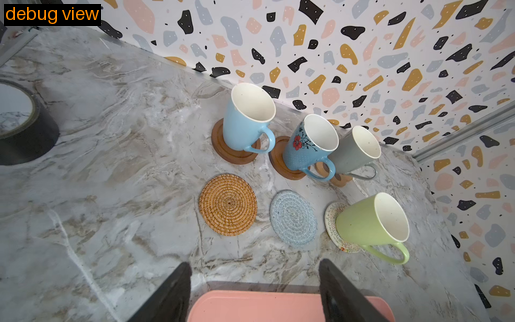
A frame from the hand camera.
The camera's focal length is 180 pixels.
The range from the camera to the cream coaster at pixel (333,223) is 397 mm.
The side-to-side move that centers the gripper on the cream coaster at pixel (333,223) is 177 mm to the right.
